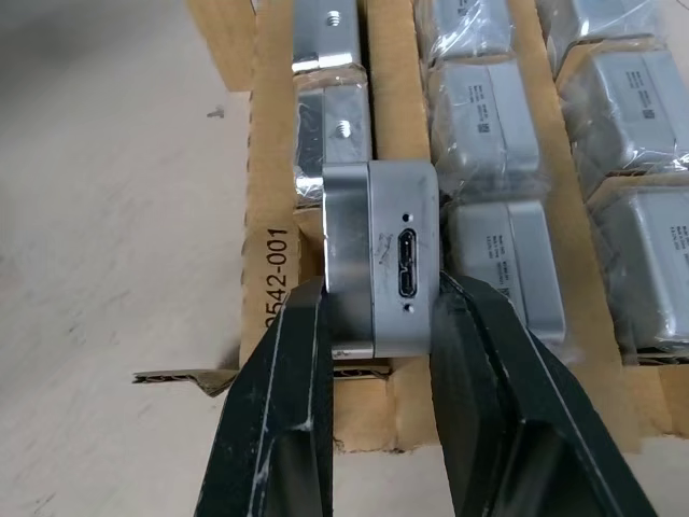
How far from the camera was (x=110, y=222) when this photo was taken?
16.5 cm

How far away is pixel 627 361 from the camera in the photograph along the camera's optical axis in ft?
0.334

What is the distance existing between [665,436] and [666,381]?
0.061 feet

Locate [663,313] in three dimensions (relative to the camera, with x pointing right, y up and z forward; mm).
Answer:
(72, -12, 93)

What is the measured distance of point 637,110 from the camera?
4.27 inches

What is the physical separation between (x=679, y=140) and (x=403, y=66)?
0.076 metres

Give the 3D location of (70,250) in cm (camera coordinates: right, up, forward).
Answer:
(-10.3, 0.3, 16.3)

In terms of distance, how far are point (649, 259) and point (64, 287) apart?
7.32 inches

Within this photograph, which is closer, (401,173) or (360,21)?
(401,173)

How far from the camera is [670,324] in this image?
9.2 cm

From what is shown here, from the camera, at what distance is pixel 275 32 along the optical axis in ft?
0.455

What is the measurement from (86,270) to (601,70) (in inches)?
7.16

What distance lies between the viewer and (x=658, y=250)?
97 millimetres

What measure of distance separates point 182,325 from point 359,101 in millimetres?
95

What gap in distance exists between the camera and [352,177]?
3.56 inches

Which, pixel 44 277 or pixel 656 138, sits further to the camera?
pixel 44 277

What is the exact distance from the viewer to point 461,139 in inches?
4.37

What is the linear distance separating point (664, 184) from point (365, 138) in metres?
0.076

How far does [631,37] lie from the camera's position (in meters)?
0.117

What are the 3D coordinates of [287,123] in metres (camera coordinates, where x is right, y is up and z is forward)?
(-0.015, 0.040, 0.126)
